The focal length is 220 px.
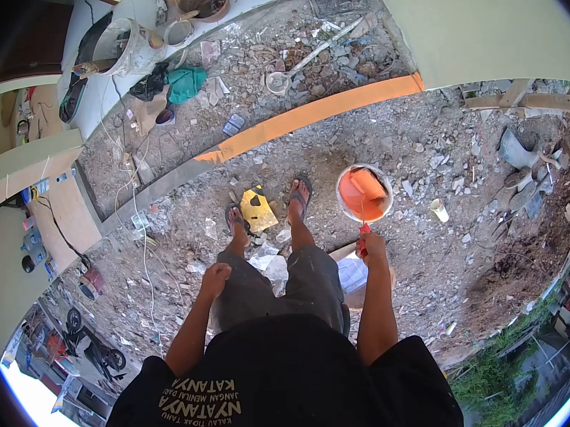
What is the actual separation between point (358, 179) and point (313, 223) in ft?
1.220

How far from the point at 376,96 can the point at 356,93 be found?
0.386ft

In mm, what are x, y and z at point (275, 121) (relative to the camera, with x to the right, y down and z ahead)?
(-56, -476, 1071)

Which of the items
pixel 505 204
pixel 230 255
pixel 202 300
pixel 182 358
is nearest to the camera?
pixel 182 358

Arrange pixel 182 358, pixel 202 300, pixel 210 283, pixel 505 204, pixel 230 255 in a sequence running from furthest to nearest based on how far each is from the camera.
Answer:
pixel 505 204
pixel 230 255
pixel 210 283
pixel 202 300
pixel 182 358

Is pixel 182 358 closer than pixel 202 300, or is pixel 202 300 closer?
pixel 182 358

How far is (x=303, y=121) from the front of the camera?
1.086m

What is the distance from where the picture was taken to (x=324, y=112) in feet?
3.439

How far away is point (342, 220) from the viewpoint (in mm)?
1225

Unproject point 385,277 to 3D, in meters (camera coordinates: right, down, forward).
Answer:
(0.243, 0.157, 0.480)

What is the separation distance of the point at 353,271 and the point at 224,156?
101.7 centimetres

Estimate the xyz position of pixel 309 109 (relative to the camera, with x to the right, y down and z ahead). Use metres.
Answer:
(0.118, -0.542, 1.041)

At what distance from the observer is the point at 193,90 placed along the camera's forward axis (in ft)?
3.374

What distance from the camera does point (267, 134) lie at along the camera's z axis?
1.101 meters

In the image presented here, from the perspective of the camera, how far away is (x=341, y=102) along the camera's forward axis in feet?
3.338

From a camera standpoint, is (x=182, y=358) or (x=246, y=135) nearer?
(x=182, y=358)

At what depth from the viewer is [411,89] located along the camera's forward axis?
3.003 ft

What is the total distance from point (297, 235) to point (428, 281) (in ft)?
3.760

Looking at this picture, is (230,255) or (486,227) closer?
(230,255)

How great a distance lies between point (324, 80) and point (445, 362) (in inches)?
158.85

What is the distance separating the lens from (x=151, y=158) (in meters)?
1.251

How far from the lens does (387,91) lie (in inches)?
37.90

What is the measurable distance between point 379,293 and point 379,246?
121 millimetres
